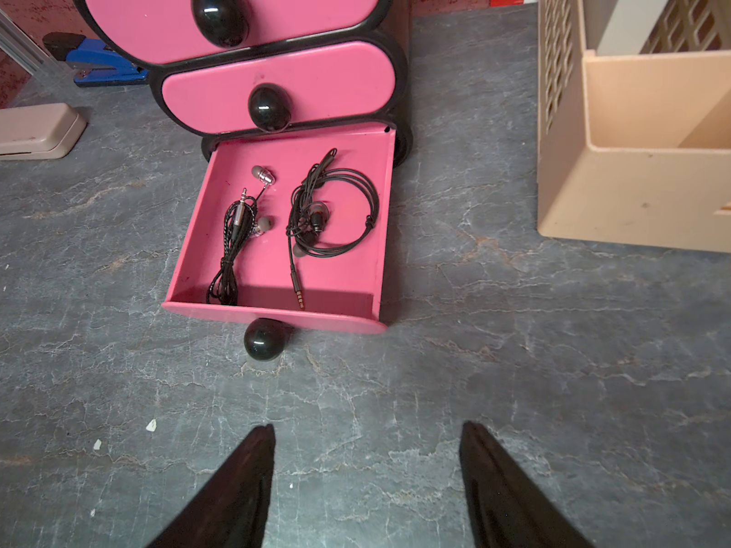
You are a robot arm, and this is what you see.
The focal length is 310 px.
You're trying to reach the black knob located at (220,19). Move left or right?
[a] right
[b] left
b
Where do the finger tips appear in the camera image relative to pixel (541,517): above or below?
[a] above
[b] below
a
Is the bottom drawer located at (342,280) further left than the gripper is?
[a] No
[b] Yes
b
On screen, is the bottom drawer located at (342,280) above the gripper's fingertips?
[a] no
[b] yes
b
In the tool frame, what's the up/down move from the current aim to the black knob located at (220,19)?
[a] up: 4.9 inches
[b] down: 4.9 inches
a
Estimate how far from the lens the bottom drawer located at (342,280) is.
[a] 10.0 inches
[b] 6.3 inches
a
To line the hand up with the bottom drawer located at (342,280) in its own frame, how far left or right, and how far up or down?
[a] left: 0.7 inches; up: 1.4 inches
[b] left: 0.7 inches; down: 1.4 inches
b
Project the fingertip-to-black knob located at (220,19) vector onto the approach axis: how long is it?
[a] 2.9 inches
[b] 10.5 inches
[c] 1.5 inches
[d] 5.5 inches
d
